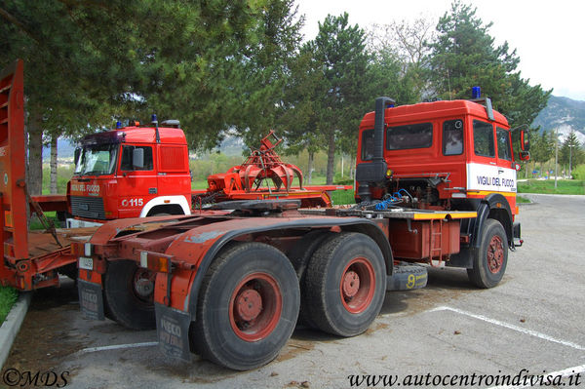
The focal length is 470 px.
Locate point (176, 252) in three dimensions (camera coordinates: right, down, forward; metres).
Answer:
(-0.98, 0.49, 3.96)

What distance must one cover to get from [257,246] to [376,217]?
229 centimetres

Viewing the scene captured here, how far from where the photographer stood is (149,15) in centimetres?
648

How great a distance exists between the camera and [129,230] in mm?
5094

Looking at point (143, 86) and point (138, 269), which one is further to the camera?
point (143, 86)

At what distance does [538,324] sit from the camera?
5.51 metres

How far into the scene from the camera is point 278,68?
79.7ft

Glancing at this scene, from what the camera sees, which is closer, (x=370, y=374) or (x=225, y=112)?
(x=370, y=374)

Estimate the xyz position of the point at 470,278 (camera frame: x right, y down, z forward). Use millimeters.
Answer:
(2785, 1312, 7324)

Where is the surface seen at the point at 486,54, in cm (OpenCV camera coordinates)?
(1400, -1015, 3384)

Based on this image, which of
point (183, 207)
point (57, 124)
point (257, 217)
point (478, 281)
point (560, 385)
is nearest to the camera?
point (560, 385)

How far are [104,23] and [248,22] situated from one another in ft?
7.29

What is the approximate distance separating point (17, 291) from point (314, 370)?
14.6ft

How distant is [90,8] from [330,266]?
5.22m

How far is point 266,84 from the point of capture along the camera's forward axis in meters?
21.5

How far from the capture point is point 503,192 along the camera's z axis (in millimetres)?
8117

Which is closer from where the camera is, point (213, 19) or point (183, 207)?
point (213, 19)

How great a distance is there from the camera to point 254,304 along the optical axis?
4.23m

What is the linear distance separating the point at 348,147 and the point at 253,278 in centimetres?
3210

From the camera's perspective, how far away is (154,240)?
15.3 ft

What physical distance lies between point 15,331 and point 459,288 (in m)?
6.21

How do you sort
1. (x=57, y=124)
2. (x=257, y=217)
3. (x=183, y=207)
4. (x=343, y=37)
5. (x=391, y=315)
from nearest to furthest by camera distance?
(x=257, y=217)
(x=391, y=315)
(x=183, y=207)
(x=57, y=124)
(x=343, y=37)

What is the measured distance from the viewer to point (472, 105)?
736 cm
